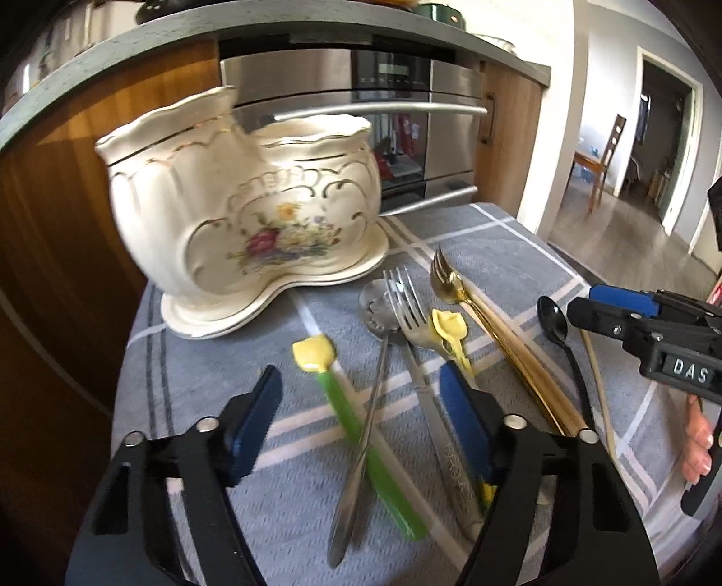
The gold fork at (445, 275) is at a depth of 20.8 cm.
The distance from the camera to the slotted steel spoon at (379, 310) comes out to 19.1 cm.
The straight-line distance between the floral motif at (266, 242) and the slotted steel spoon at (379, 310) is 8.8 cm.
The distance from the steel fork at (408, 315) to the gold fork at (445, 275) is 5.0 cm.
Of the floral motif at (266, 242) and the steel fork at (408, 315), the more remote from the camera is the steel fork.
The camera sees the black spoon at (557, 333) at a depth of 16.9 cm.
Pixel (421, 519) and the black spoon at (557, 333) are 15.8 cm apart.
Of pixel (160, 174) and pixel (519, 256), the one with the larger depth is pixel (519, 256).
